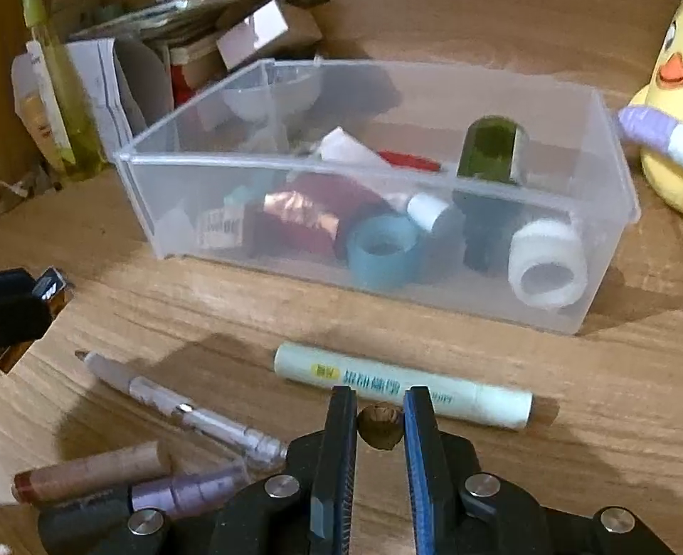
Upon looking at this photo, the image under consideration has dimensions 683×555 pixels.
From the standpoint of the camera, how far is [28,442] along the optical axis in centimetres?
17.5

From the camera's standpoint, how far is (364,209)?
18.6cm

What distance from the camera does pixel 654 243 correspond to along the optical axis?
0.754ft

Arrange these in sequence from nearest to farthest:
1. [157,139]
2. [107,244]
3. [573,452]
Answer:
[573,452], [157,139], [107,244]

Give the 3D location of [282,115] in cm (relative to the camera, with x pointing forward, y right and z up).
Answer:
(34.9, -5.1, 13.5)

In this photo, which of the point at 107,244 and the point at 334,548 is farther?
the point at 107,244

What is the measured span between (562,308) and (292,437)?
131mm

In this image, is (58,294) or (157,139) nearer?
(58,294)

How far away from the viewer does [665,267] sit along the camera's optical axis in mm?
213

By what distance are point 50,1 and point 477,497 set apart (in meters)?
0.571

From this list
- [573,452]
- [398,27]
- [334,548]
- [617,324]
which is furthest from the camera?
[398,27]

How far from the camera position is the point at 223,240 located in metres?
0.241

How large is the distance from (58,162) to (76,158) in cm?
3.9

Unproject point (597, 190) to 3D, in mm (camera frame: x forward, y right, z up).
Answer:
(198, 133, 47)

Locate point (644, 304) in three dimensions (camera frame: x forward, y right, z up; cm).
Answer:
(19.6, 16.2, -1.3)

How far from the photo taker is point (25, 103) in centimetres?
35.0

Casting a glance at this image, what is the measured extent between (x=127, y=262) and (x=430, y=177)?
0.214 m

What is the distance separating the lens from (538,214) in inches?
6.01

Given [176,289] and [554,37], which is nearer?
[176,289]

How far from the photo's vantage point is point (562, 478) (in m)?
0.139

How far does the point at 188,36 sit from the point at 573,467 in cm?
41.7

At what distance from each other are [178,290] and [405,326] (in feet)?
0.440

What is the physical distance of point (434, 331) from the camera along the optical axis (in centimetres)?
20.4
